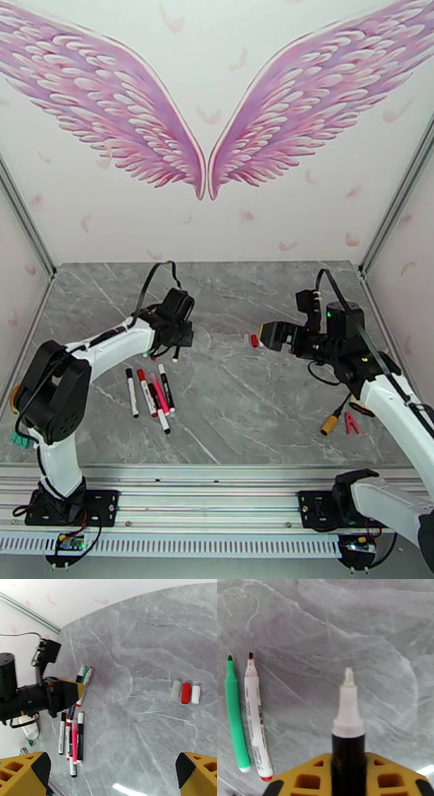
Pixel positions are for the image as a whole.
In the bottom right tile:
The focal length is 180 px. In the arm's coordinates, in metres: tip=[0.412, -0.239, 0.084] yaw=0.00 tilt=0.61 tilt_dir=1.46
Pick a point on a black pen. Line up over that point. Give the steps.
Black pen: at (348, 751)
Spot straight below the gripper: (355, 760)
Gap right in the image ~ -0.005 m
Gap up in the image ~ 0.014 m
Image right, in the arm's axes = (cos(yaw), sin(yaw)) = (cos(0.00), sin(0.00)) = (1.000, 0.000)
Image up, in the arm's axes = (-sin(yaw), cos(yaw)) = (0.000, 1.000)
Move = gap right * image right + gap up * image up = -0.005 * (1.000, 0.000) + 0.014 * (0.000, 1.000) = (-0.005, 0.014) m
New position = tip + move = (0.412, -0.239) + (-0.005, 0.014) = (0.407, -0.225) m
Distance to move = sqrt((-0.005)**2 + 0.014**2) = 0.015 m
Lined up before moving (within 0.02 m)? 0.015 < 0.02, so yes
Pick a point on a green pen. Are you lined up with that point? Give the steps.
Green pen: at (236, 717)
Spot straight below the gripper: (355, 760)
Gap right in the image ~ -0.111 m
Gap up in the image ~ 0.011 m
Image right, in the arm's axes = (cos(yaw), sin(yaw)) = (cos(0.00), sin(0.00)) = (1.000, 0.000)
Image up, in the arm's axes = (-sin(yaw), cos(yaw)) = (0.000, 1.000)
Move = gap right * image right + gap up * image up = -0.111 * (1.000, 0.000) + 0.011 * (0.000, 1.000) = (-0.111, 0.011) m
New position = tip + move = (0.412, -0.239) + (-0.111, 0.011) = (0.301, -0.228) m
Distance to move = sqrt((-0.111)**2 + 0.011**2) = 0.112 m
Lined up (within 0.02 m)? 0.112 >= 0.02, so no
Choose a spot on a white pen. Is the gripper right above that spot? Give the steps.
White pen: at (257, 717)
Spot straight below the gripper: (355, 760)
Gap right in the image ~ -0.084 m
Gap up in the image ~ 0.014 m
Image right, in the arm's axes = (cos(yaw), sin(yaw)) = (cos(0.00), sin(0.00)) = (1.000, 0.000)
Image up, in the arm's axes = (-sin(yaw), cos(yaw)) = (0.000, 1.000)
Move = gap right * image right + gap up * image up = -0.084 * (1.000, 0.000) + 0.014 * (0.000, 1.000) = (-0.084, 0.014) m
New position = tip + move = (0.412, -0.239) + (-0.084, 0.014) = (0.328, -0.225) m
Distance to move = sqrt((-0.084)**2 + 0.014**2) = 0.085 m
Lined up (within 0.02 m)? 0.085 >= 0.02, so no
